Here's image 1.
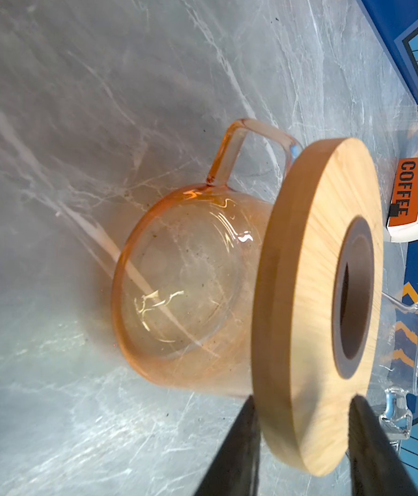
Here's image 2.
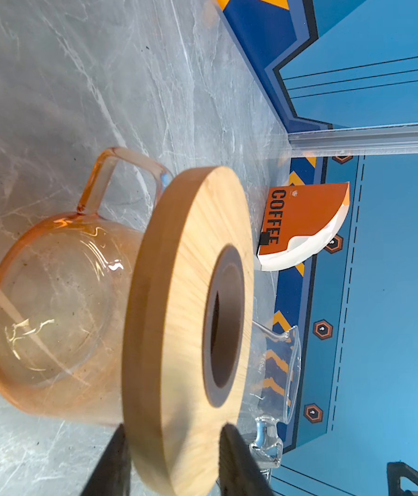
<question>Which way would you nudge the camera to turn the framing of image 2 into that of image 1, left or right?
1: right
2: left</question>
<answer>2</answer>
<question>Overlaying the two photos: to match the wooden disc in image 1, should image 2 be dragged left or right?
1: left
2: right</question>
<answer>2</answer>
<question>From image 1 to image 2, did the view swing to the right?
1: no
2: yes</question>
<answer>2</answer>
